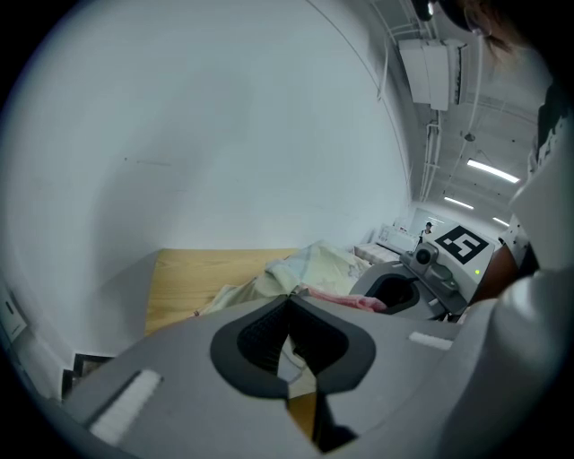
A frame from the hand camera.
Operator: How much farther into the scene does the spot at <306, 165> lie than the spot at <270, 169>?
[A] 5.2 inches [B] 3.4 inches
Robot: B
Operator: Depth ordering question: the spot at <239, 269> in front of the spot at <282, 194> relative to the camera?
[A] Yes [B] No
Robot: A
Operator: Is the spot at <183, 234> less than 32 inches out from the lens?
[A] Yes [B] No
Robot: A
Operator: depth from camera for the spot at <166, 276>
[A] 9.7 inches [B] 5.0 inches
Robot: A
